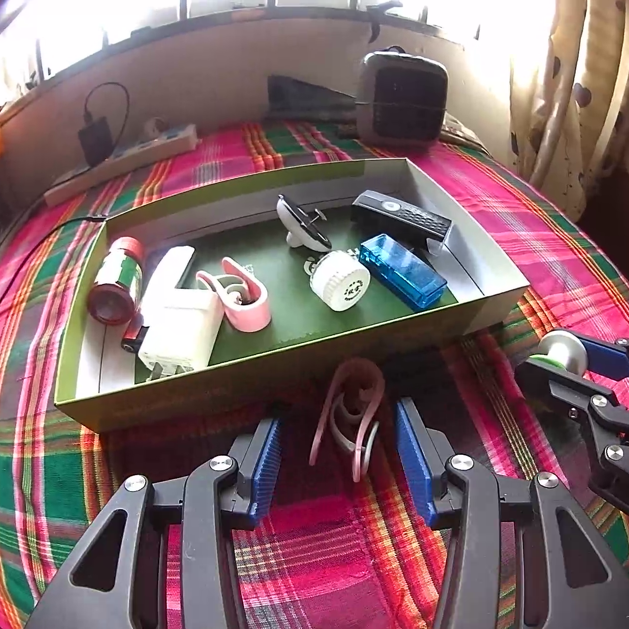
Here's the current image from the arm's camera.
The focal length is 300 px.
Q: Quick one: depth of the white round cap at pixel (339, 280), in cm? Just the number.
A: 14.0
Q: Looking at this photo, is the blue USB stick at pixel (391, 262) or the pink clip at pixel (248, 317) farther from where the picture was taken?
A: blue USB stick
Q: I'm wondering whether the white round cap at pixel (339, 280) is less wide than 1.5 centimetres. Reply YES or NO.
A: NO
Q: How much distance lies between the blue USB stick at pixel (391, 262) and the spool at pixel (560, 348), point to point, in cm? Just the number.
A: 10.8
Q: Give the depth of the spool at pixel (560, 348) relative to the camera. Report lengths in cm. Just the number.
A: 12.8
